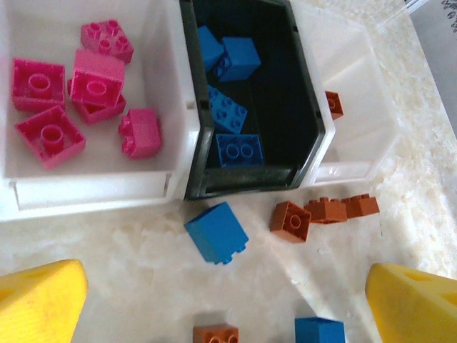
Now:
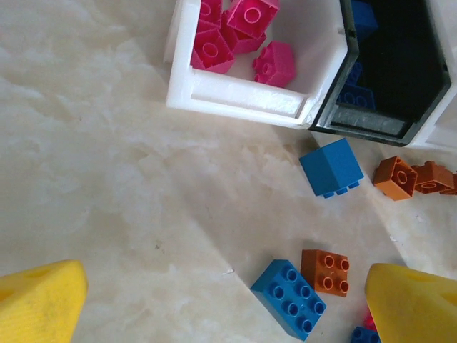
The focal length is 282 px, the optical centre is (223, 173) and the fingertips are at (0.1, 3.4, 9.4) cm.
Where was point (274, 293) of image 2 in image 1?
out of view
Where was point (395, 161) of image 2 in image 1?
[287, 206]
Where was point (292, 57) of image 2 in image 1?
[156, 123]
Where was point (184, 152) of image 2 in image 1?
[37, 257]
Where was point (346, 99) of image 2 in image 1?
[229, 152]
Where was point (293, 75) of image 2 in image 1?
[160, 143]
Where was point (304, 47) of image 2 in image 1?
[166, 112]
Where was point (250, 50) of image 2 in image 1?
[113, 115]
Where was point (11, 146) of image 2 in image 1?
out of view
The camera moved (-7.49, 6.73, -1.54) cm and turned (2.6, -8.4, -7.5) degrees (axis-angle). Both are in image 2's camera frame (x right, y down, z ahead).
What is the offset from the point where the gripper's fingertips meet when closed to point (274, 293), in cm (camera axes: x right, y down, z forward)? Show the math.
Match in image 1: out of view, so can't triangulate
Estimated depth ~ 19.3 cm
Right of the camera = (x - centre x) * depth / focal length = (274 - 223) * 19.3 / 282 = 3.5 cm
Down from the camera = (y - centre y) * depth / focal length = (293 - 173) * 19.3 / 282 = 8.2 cm
Offset = (right, down, depth) - fingertips = (3.5, 8.2, 19.3) - (0.1, 3.4, 9.4) = (3.4, 4.8, 9.9) cm
If I closed now, would that point be between the fingertips? no
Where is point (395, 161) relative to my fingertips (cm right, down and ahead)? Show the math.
Match in image 1: (287, 206)
Lens distortion: small
Without the rotation = (287, 206) rotated by (-2.6, 8.4, 7.5) degrees = (327, 232)
Parallax in y = 232 - 161 = 71 px
Pixels from centre = 232 - 173 = 59 px
Depth = (focal length * move down - pixels from centre * move ahead) / parallax = (282 * 6.73 - 59 * (-1.54)) / 71 = (1897.86 - (-90.86)) / 71 = 1988.72 / 71 = 28.0 cm
Right of the camera ~ 17.3 cm
Down from the camera ~ -1.3 cm
Offset = (right, down, depth) - fingertips = (17.3, -1.3, 28.0) - (0.1, 3.4, 9.4) = (17.2, -4.7, 18.6) cm
If I closed now, would that point be between the fingertips? no
